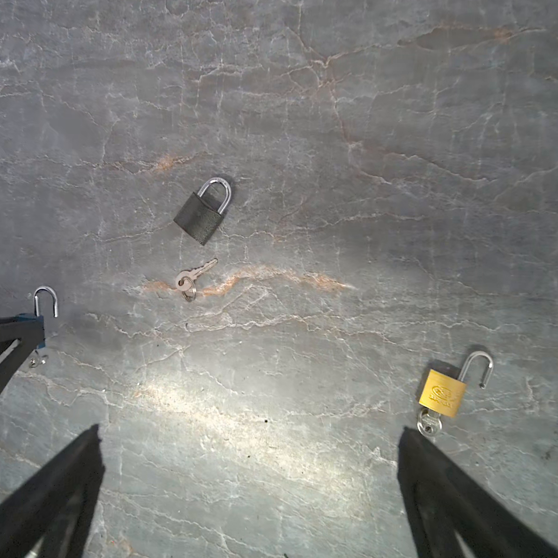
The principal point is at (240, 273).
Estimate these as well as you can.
Please provide the x, y, z coordinates, in meters, of the key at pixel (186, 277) in a frame centered at the closed fingertips of the gripper and aligned with the camera (x right, y down, z forward). (-0.051, -0.043, 0.166)
